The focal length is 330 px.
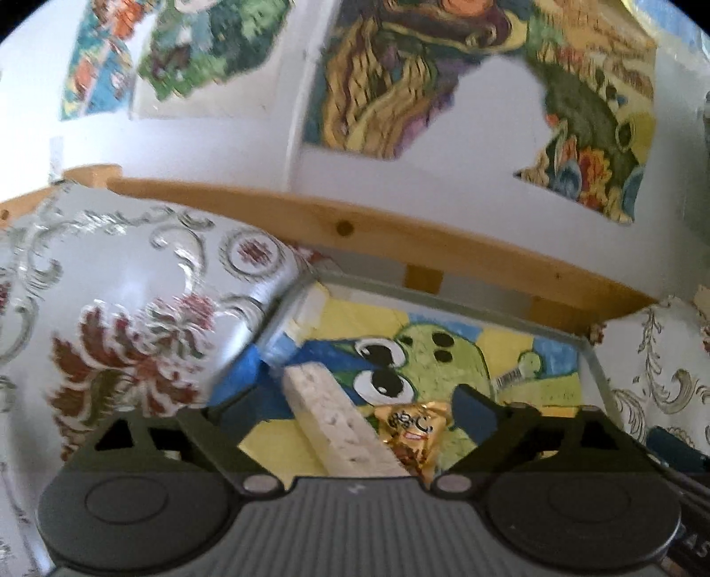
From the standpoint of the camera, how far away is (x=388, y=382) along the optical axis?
30.0cm

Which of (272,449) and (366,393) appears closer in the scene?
(272,449)

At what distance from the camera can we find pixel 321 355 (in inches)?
12.25

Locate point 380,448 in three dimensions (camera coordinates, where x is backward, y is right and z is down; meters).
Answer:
(-0.206, 0.015, 0.094)

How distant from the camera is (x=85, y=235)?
0.225m

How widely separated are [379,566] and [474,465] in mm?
35

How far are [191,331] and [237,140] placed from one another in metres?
0.305

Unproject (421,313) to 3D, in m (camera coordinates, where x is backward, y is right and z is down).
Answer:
(-0.370, 0.072, 0.006)

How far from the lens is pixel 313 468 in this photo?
0.220 metres

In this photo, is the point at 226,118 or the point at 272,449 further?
the point at 226,118

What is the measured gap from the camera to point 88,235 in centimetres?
22.6

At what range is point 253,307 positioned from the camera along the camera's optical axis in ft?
0.920

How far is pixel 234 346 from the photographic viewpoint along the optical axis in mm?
251

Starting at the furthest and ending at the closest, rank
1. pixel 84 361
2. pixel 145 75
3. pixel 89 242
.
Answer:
1. pixel 145 75
2. pixel 89 242
3. pixel 84 361

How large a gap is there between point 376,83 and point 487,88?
0.150 meters

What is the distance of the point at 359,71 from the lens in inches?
13.79

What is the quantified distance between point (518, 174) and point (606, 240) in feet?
0.645

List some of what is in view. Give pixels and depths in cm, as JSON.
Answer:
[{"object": "pale puffed-rice bar", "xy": [342, 422], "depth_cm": 21.7}, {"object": "gold wrapped snack", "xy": [413, 428], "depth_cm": 24.3}, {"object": "painted tray", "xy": [443, 306], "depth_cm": 37.0}, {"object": "wooden rail", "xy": [355, 231], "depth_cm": 38.4}]
